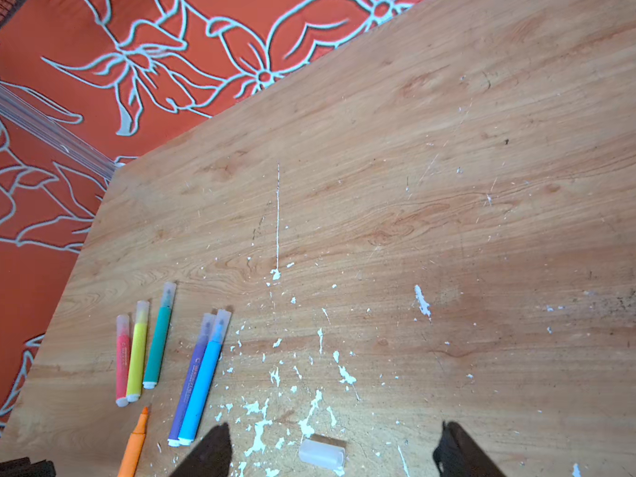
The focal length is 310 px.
### If the picture loses rows of pixels from its bottom, does the orange pen at 137,437 outlast the purple pen at 208,321?
no

### Is there more horizontal room between the orange pen at 137,437 and the left edge of the photo than between it and the right edge?
no

### Sorting by position in the frame with the highest in the image listed first, which of the purple pen at 208,321 or the orange pen at 137,437 comes first?
the purple pen

